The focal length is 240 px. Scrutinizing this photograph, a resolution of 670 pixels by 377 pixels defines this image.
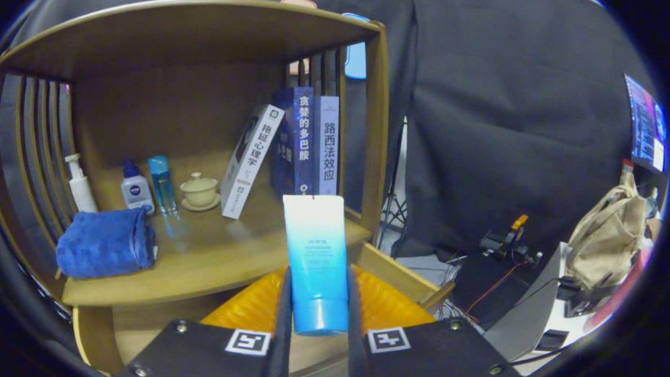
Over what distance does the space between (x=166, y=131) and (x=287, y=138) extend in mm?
292

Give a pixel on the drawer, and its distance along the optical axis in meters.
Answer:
(396, 271), 0.341 meters

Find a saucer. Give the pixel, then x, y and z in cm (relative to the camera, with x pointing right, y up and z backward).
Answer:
(200, 206), at (-27.2, -4.5, -43.8)

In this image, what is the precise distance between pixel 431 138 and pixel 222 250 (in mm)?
1022

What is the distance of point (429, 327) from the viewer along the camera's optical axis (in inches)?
2.59

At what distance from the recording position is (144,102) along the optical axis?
1.212 feet

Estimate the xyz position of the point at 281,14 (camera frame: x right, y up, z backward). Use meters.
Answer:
(-0.063, 0.246, -0.217)

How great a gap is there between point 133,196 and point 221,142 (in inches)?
10.01

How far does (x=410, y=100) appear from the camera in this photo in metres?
1.05

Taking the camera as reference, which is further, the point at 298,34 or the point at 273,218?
the point at 273,218

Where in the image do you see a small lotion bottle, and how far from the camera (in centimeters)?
(136, 188), 36.8 centimeters

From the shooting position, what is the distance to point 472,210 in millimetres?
1000

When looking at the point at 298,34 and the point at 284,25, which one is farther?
the point at 298,34

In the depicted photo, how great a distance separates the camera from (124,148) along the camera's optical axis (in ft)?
1.22

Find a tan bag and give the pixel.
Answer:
(606, 234)

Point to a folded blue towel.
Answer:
[106, 242]

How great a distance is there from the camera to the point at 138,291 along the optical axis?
20.8 cm

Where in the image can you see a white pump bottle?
[80,183]

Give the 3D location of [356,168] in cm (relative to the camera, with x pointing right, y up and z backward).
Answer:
(8.2, 8.8, -91.5)

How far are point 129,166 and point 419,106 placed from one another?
113.5 centimetres

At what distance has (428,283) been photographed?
296 millimetres

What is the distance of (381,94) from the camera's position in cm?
32.0

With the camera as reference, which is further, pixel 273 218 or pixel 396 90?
pixel 396 90
